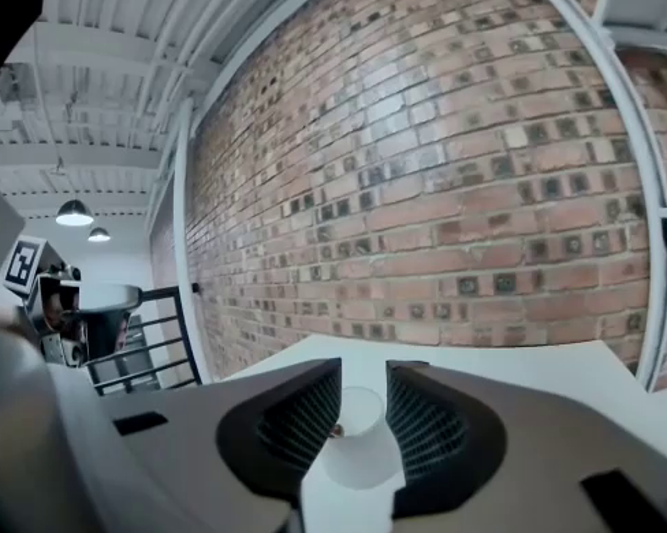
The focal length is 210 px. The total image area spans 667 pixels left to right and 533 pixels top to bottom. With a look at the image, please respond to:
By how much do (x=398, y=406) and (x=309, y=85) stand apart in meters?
0.943

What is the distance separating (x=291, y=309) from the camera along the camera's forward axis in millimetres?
802

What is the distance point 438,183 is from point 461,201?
0.069m

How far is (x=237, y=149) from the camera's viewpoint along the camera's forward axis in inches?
39.47

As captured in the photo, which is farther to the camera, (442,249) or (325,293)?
(325,293)

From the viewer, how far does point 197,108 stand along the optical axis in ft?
4.844

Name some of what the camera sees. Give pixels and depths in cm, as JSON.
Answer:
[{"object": "cup", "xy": [360, 439], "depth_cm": 15.8}]

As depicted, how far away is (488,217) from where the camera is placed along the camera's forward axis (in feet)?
1.153

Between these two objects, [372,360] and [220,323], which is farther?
[220,323]

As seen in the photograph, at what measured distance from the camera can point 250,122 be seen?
90.6 cm

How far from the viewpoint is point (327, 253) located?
0.650m

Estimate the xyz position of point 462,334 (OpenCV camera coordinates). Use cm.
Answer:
(29.8, 16.4, 41.4)

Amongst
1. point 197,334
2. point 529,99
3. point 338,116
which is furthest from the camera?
point 197,334

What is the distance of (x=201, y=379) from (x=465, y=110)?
6.847 ft

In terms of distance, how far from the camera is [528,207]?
29.5cm

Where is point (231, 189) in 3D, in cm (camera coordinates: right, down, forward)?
(-57.1, -41.8, 105.9)

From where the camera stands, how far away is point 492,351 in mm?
352

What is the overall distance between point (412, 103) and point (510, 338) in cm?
62.2
